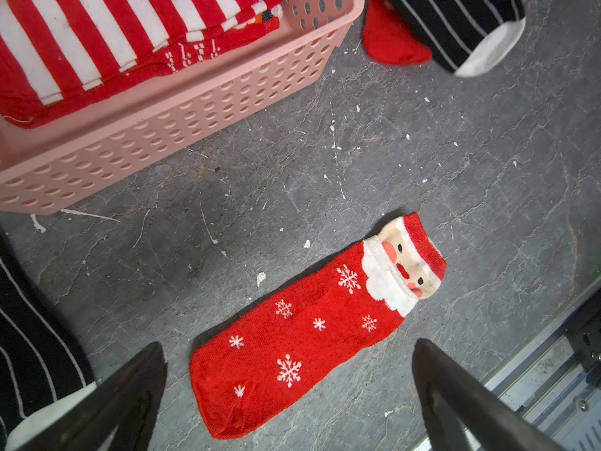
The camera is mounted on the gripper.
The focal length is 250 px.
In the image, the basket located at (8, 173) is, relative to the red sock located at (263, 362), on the left.
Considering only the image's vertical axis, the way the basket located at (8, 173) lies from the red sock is up.
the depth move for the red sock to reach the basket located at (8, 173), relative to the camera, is closer
